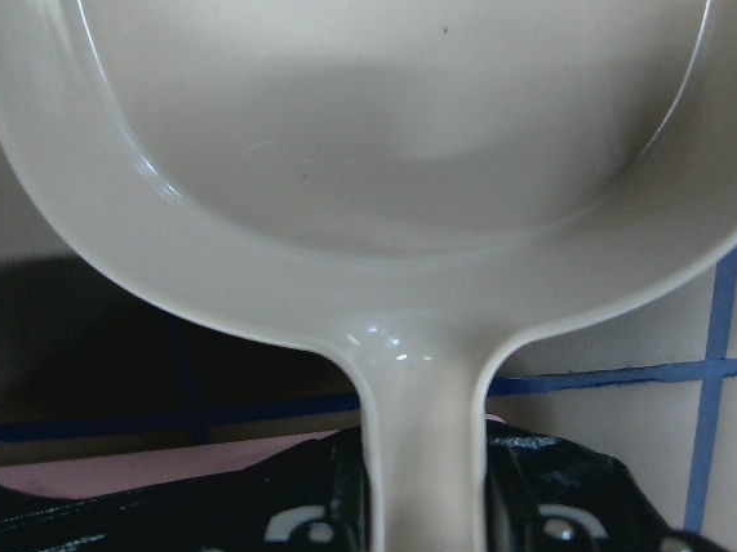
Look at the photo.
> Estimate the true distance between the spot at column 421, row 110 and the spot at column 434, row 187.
Roughly 25 millimeters.
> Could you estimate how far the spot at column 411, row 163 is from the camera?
Roughly 196 millimeters.
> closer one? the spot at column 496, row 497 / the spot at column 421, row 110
The spot at column 496, row 497.
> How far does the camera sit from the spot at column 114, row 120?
Roughly 195 millimeters.
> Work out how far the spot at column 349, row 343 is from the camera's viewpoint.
Roughly 157 millimeters.
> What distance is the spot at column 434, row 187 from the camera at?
Roughly 197 millimeters.
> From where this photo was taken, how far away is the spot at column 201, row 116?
Roughly 196 millimeters.
